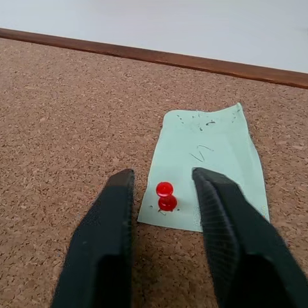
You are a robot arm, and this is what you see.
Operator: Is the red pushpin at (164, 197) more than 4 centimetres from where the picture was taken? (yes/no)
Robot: Yes
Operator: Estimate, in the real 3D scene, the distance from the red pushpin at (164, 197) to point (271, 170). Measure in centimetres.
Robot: 5.3 centimetres
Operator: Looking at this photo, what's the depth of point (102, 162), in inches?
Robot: 4.8 inches
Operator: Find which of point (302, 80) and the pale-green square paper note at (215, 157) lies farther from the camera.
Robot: Point (302, 80)
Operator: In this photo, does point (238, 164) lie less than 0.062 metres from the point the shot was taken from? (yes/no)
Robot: No
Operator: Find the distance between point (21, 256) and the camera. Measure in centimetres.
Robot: 8.9 centimetres
